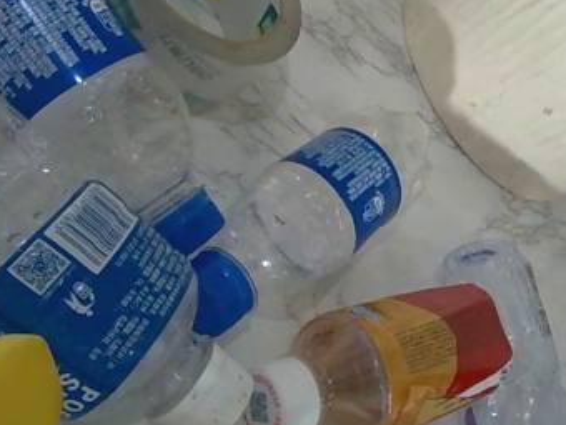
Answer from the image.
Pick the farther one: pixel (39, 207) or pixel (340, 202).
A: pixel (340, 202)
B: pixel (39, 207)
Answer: A
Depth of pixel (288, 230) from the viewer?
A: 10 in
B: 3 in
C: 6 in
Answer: A
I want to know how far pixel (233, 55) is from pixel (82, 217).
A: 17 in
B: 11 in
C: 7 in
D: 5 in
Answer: D
